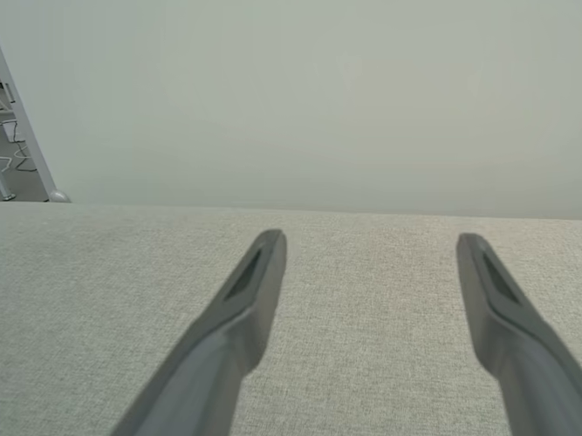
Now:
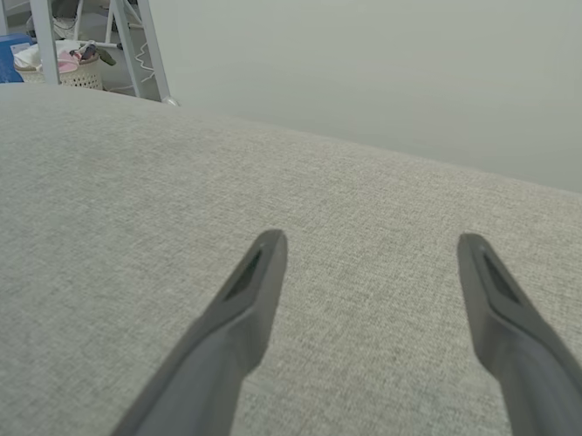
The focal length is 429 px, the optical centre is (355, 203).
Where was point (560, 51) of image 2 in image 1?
[350, 125]
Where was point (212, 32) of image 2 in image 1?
[93, 135]
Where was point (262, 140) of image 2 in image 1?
[167, 220]
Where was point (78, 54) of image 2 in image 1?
out of view
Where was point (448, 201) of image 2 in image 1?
[285, 235]
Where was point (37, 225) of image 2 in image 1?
[50, 297]
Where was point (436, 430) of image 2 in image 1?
[279, 325]
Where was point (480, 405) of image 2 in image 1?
[296, 313]
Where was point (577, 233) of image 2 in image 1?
[348, 238]
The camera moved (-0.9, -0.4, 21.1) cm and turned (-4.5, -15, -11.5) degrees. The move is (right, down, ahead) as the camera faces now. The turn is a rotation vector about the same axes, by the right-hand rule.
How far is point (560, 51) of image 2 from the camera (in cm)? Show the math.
Same point in image 1: (350, 125)
Lens distortion: small
Corrected for the turn = (350, 125) rotated by (4.5, 15, 11.5) degrees = (485, 98)
Disparity in x = 485 − 560 = -75 px
Pixels from centre = 485 − 355 = 130 px
Depth = (focal length × move right − pixels from centre × move ahead) / disparity = (429 × (-0.9) − 130 × 21.1) / (-75) = (-386.1 − 2743) / (-75) = -3129.1 / (-75) = 41.7 cm
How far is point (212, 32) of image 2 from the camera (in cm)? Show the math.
Same point in image 1: (93, 135)
Lens distortion: small
Corrected for the turn = (93, 135) rotated by (4.5, 15, 11.5) degrees = (244, 73)
Disparity in y = 73 − 32 = 41 px
Pixels from centre = 73 − 203 = -130 px
Depth = (focal length × move down − pixels from centre × move ahead) / disparity = (429 × (-0.4) − (-130) × 21.1) / 41 = (-171.6 − (-2743)) / 41 = 2571.4 / 41 = 62.7 cm
